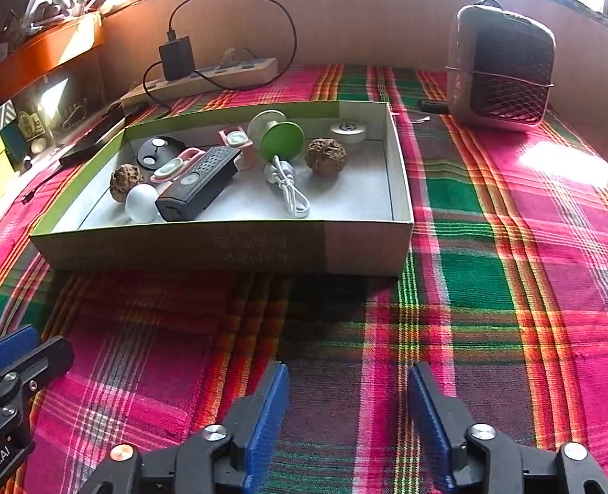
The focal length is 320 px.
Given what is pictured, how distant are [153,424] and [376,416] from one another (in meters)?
0.095

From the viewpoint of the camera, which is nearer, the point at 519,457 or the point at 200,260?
the point at 519,457

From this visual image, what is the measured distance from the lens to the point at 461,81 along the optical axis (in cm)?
25.4

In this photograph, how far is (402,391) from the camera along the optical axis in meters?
0.115

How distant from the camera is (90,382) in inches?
5.03

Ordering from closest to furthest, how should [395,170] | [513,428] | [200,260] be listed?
[513,428] < [200,260] < [395,170]

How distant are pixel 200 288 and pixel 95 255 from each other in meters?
0.077

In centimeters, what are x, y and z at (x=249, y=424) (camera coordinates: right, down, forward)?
(-1.6, 4.7, 7.7)

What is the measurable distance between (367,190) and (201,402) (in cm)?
15.7

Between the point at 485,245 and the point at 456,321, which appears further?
the point at 485,245

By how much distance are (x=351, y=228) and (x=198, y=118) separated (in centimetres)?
19.5

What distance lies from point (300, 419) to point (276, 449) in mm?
16

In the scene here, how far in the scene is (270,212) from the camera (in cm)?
19.6

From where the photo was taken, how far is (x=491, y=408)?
0.102 metres

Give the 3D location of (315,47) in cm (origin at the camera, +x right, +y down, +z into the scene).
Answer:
(0.8, -34.1, 47.3)

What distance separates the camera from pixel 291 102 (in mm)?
240

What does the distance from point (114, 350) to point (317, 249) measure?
0.116m

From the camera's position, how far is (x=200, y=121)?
25.6cm

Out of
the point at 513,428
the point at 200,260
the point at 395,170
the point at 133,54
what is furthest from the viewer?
the point at 133,54

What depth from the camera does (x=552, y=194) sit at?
20.1 centimetres

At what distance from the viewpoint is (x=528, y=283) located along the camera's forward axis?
5.67 inches

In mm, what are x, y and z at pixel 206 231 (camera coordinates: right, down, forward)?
(-45, -8, 144)

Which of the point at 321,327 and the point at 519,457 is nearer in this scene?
the point at 519,457
